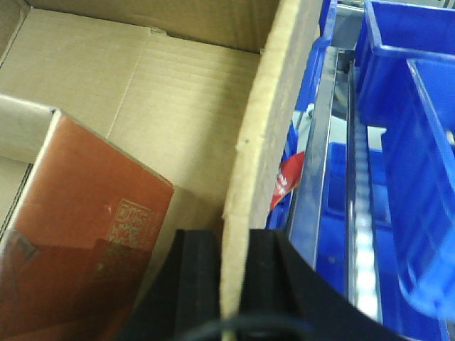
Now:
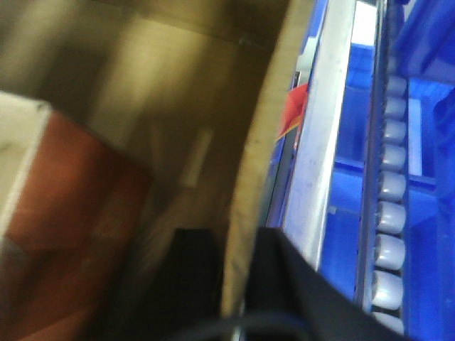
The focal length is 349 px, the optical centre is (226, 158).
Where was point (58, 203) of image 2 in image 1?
[163, 247]
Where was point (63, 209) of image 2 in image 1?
[163, 252]
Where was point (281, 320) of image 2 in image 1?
on the gripper
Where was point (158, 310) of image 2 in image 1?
on the gripper
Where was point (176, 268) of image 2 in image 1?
on the gripper
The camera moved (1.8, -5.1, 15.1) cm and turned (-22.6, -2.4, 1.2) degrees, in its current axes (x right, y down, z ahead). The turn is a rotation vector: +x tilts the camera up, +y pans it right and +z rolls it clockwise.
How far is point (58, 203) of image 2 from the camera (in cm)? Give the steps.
Same point in image 1: (163, 247)
Lens distortion: small
Without the rotation = (163, 247) rotated by (22.6, 2.4, -1.2) degrees = (180, 108)
Parallax in x = 180 - 58 = 122 px
Pixels from centre = 180 - 226 = -46 px
Depth = (focal length * move right - pixels from centre * move ahead) / parallax = (349 * 1.8 - (-46) * 15.1) / 122 = (628.2 - (-694.6)) / 122 = 1322.8 / 122 = 10.8 cm
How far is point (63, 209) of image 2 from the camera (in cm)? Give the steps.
Same point in image 1: (163, 252)
Lens distortion: small
Without the rotation = (163, 252) rotated by (22.6, 2.4, -1.2) degrees = (180, 113)
Parallax in x = 180 - 63 = 117 px
Pixels from centre = 180 - 226 = -46 px
Depth = (focal length * move right - pixels from centre * move ahead) / parallax = (349 * 1.8 - (-46) * 15.1) / 117 = (628.2 - (-694.6)) / 117 = 1322.8 / 117 = 11.3 cm
